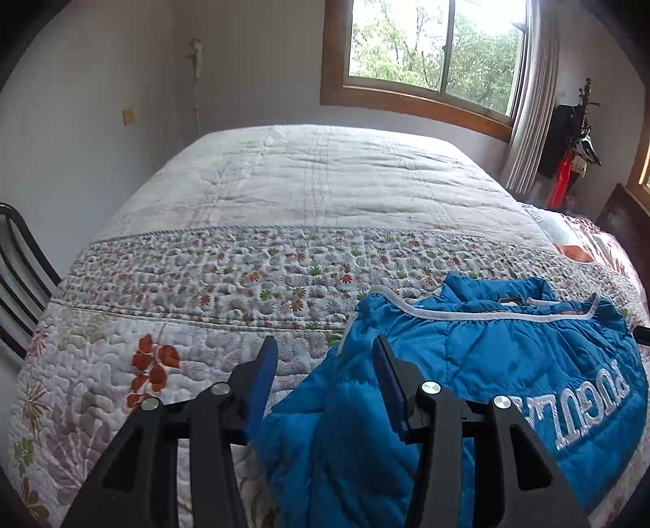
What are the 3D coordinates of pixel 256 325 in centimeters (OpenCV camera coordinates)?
(-6.4, 4.6, 23.0)

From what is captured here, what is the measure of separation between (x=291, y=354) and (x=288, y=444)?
0.306 feet

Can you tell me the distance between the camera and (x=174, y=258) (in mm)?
289

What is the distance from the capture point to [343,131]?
0.720 m

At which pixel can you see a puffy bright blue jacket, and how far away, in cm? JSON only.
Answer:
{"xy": [488, 366], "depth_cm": 13.3}

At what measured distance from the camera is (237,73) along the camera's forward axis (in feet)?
3.617

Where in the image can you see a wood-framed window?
(427, 53)

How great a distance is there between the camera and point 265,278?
26.9 cm

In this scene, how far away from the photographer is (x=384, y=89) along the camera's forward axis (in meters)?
1.223

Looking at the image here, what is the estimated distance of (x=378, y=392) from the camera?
0.126 m

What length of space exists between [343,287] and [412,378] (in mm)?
182

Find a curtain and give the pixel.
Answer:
(532, 102)

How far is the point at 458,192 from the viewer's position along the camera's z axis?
45.7 cm

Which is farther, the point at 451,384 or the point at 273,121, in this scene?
the point at 273,121

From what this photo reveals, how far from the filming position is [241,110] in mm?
1284

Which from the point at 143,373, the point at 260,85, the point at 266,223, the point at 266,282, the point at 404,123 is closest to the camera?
the point at 143,373

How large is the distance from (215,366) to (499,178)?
2.115 meters

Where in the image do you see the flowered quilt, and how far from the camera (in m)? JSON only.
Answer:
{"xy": [244, 284], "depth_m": 0.262}

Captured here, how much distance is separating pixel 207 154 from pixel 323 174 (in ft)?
1.237

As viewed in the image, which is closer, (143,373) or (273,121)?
(143,373)

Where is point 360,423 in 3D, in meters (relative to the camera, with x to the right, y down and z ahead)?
(0.019, 0.076, 0.114)
